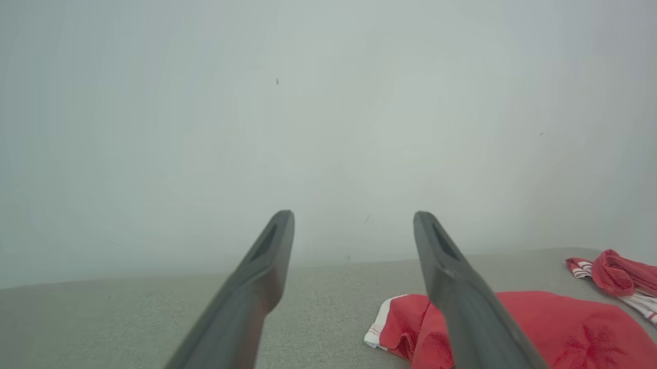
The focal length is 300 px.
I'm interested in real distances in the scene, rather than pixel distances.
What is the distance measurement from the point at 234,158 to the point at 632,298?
631mm

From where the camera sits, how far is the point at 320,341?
0.293m

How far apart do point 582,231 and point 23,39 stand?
1.209 metres

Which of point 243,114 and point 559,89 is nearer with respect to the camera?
point 243,114

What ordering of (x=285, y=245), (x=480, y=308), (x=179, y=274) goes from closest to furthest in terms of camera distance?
(x=480, y=308) < (x=285, y=245) < (x=179, y=274)

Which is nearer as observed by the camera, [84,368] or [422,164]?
[84,368]

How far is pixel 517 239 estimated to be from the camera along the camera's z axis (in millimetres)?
728

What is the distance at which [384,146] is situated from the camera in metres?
0.562

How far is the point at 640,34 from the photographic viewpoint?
624 millimetres

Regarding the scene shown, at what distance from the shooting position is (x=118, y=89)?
43.8 cm

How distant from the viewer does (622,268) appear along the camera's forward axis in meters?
0.416

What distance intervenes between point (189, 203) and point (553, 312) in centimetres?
50.4

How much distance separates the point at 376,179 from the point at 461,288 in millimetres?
505

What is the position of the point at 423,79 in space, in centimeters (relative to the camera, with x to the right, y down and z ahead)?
(17.0, -19.0, 53.9)

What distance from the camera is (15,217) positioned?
17.97 inches

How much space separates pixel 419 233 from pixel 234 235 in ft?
1.617

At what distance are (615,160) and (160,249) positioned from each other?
1061 mm

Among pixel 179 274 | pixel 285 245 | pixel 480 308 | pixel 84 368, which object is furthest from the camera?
pixel 179 274

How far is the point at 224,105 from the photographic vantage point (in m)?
0.477

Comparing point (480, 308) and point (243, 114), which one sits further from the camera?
point (243, 114)

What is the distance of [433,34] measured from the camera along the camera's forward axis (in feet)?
1.699

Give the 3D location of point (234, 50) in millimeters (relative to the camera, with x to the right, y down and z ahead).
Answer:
(-140, -200, 456)

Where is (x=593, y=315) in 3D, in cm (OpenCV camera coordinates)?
(19.6, 9.7, 20.6)
